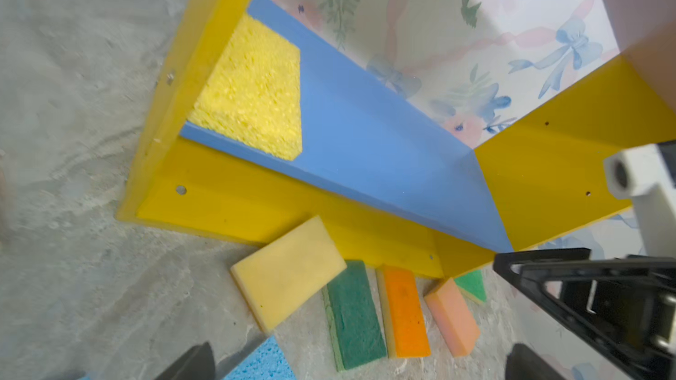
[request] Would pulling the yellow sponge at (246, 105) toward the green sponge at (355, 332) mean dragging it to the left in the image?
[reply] No.
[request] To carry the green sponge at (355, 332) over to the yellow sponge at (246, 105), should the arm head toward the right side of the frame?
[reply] No.
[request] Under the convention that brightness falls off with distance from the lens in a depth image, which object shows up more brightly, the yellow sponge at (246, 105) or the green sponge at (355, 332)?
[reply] The yellow sponge.
